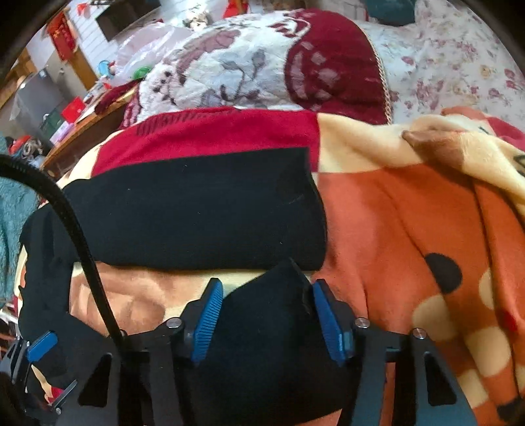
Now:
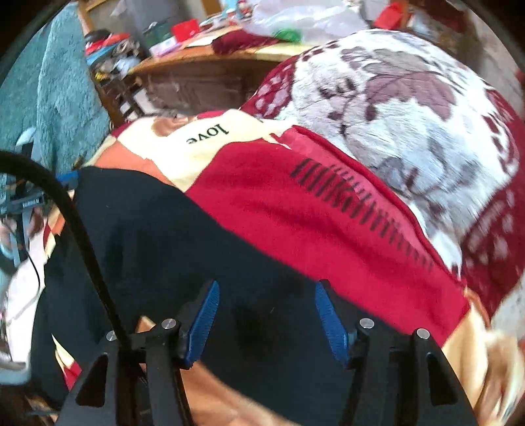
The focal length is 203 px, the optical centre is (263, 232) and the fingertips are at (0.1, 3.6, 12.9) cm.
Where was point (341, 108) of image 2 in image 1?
[167, 90]
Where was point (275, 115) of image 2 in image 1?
[135, 122]
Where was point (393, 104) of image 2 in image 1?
[192, 64]
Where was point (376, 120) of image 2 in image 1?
[186, 80]
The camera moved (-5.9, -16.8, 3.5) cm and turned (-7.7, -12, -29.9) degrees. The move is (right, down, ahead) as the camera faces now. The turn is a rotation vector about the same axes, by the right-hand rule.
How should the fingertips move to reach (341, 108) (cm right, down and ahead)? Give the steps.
Same point in image 1: (167, 90)
Lens distortion: too large to triangulate
Depth: about 20.2 cm
Right of the camera: about 9.6 cm
Down from the camera: about -15.2 cm
Offset = (right, down, depth) - fingertips = (9.6, -15.2, 20.2) - (0.1, 3.6, 12.9) = (9.5, -18.8, 7.3) cm
Between the fingers? no
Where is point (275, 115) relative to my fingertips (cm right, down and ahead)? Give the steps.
Same point in image 1: (135, 122)
Lens distortion: too large to triangulate
Depth: about 25.8 cm
Right of the camera: about 1.7 cm
Down from the camera: about -16.9 cm
Offset = (right, down, depth) - fingertips = (1.7, -16.9, 25.8) - (0.1, 3.6, 12.9) = (1.6, -20.5, 12.9) cm
Between the fingers? no
